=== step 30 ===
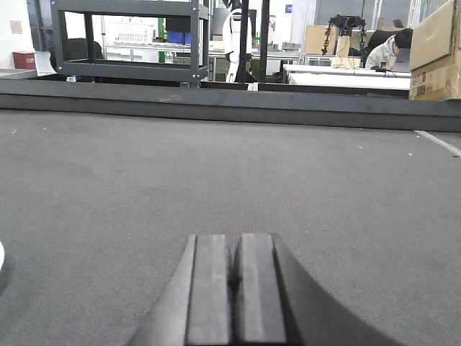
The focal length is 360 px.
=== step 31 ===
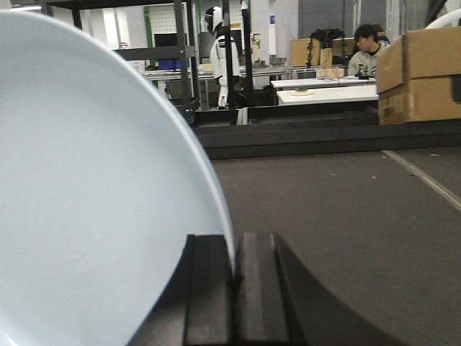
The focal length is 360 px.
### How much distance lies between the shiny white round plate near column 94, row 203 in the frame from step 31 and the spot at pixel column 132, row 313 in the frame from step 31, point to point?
4.8cm

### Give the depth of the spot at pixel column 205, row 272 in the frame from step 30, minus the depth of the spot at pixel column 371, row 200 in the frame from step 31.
-69.8cm

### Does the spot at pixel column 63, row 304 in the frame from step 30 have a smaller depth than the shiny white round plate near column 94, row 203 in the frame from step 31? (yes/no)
no

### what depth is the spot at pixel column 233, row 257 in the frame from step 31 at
9.9cm

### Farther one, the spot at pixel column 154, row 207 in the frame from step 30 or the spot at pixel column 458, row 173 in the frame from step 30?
the spot at pixel column 458, row 173 in the frame from step 30

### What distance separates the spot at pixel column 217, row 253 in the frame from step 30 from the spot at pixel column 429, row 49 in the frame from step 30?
113.5cm

